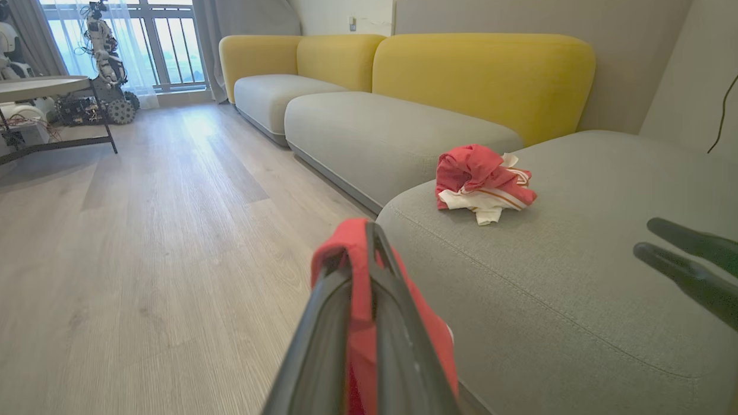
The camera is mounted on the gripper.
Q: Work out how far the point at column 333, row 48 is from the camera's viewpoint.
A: 2080 mm.
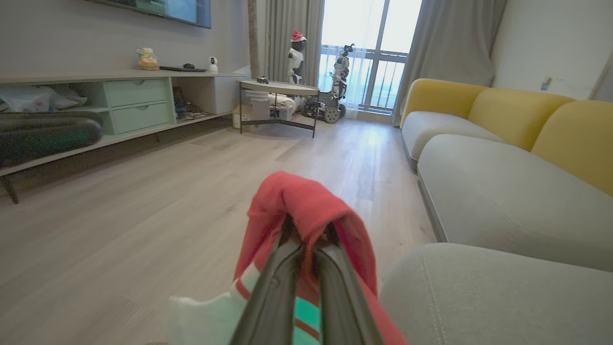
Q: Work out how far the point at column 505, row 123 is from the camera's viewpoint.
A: 1699 mm.
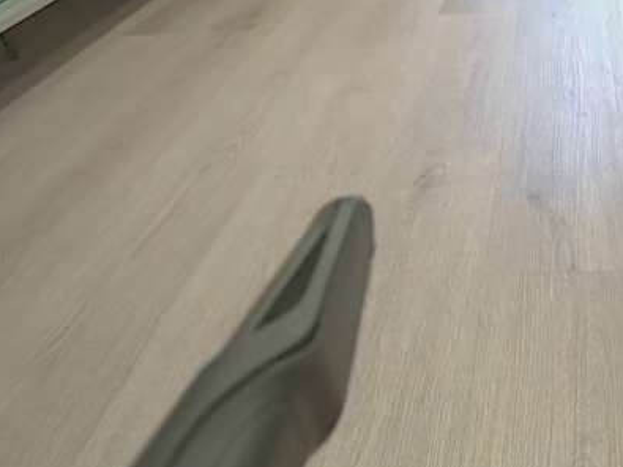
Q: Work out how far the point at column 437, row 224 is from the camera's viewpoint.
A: 1015 mm.
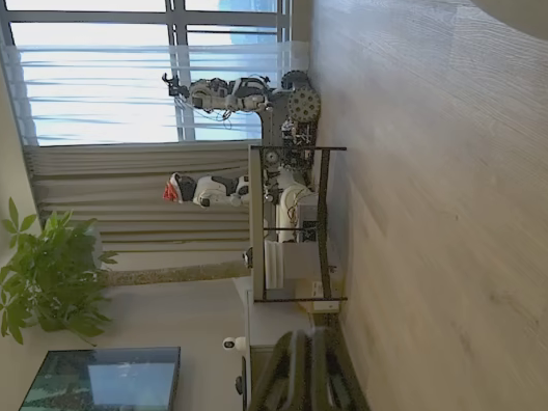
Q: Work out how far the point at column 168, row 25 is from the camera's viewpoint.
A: 3888 mm.
